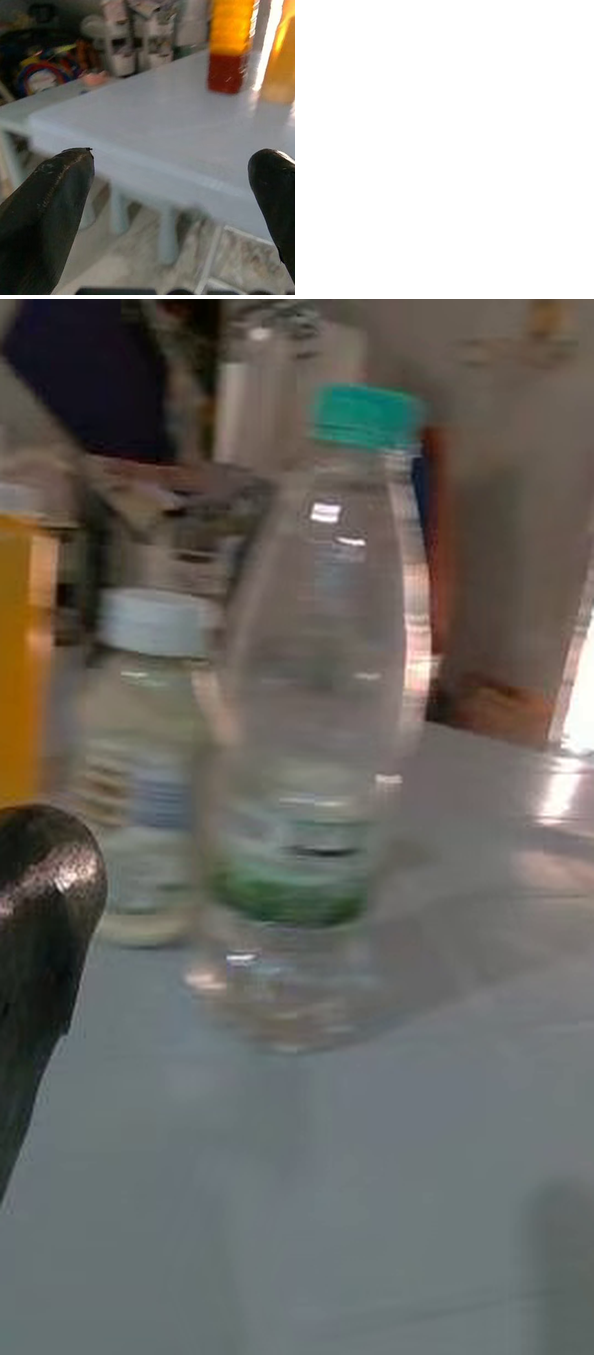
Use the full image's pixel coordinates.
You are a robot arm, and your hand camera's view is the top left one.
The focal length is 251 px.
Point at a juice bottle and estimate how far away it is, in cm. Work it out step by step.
Position in the image: (229, 43)
Edge pixels: (209, 44), (247, 47)
Size in pixels = √((247 − 209)² + (47 − 44)²) = 38 px
Actual size ≈ 5.7 cm
Distance from the camera = focal length × actual size ÷ size in pixels = 251 × 5.7 ÷ 38 = 37.6 cm
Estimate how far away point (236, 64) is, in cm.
38.2
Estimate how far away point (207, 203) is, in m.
0.209
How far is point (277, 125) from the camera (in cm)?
31.0
